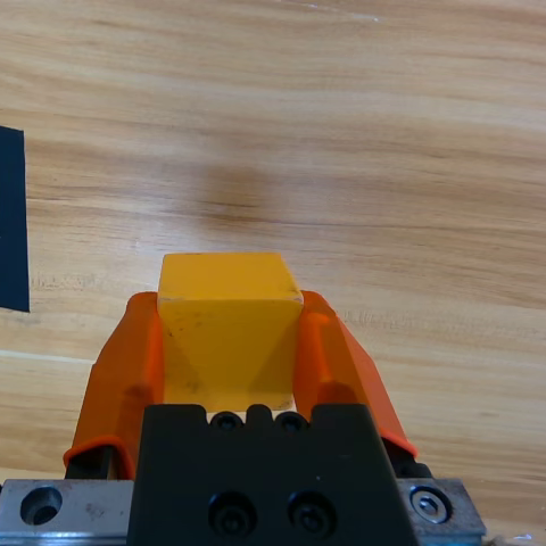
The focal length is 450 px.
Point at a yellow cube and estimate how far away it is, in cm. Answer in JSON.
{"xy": [229, 307], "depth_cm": 12.7}
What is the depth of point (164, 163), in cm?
22.9
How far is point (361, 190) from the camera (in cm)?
23.0
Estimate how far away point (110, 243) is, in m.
0.24
